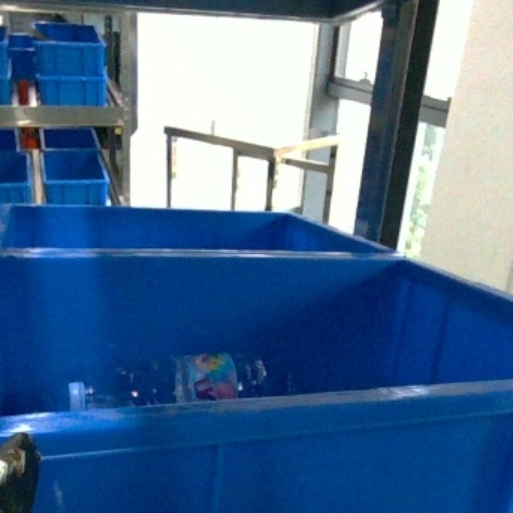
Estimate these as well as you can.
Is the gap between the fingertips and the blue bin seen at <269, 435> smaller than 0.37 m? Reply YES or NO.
YES.

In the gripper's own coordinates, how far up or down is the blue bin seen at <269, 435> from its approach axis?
Down by 0.127 m.

